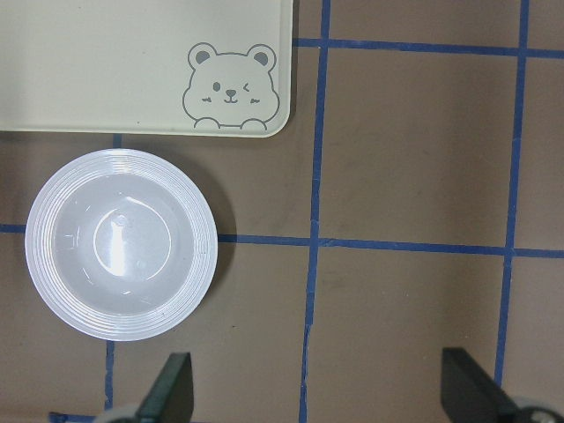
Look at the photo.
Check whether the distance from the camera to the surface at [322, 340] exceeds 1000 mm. No
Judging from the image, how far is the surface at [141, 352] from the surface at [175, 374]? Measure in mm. 427
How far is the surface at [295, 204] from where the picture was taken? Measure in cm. 50.0
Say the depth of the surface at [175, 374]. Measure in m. 0.129
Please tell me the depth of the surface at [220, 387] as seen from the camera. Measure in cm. 51.1
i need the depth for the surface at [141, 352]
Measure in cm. 51.1
